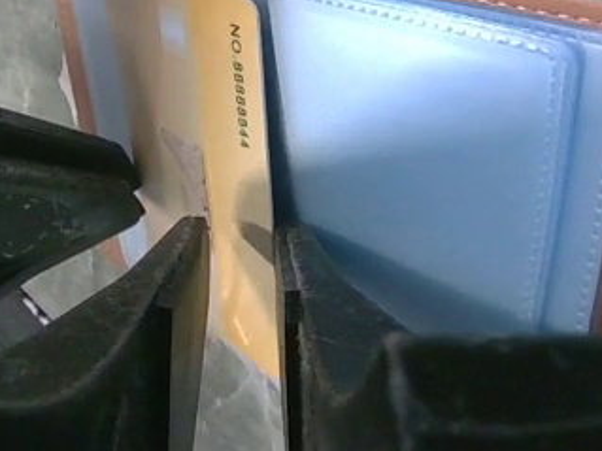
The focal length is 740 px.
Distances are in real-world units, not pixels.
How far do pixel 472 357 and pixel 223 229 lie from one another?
130 mm

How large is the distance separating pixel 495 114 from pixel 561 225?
0.060 feet

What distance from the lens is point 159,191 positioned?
0.591 ft

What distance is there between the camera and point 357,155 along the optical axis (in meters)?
0.129

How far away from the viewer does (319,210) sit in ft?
0.462

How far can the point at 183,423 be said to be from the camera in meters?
0.110

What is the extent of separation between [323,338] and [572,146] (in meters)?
0.044

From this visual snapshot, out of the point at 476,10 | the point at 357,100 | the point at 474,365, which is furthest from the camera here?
the point at 357,100

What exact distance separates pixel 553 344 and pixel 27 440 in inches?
1.24

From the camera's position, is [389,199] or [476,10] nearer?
[476,10]

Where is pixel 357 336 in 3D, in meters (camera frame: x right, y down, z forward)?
(0.006, 0.013, 0.088)

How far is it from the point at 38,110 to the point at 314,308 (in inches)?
6.75

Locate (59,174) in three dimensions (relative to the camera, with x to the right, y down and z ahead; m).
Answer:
(-0.054, -0.011, 0.162)

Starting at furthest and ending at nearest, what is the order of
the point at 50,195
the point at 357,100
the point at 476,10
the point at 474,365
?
the point at 50,195
the point at 357,100
the point at 476,10
the point at 474,365

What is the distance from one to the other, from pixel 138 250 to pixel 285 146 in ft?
0.273

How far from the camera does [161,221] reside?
0.186 m

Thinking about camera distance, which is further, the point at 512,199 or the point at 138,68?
the point at 138,68

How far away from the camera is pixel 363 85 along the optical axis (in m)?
0.122

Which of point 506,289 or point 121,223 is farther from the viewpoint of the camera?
point 121,223

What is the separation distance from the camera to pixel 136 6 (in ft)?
0.516

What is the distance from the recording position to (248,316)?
0.171 m

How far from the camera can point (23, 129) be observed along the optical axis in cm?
16.7

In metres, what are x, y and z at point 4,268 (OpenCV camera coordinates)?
(-0.069, 0.010, 0.171)
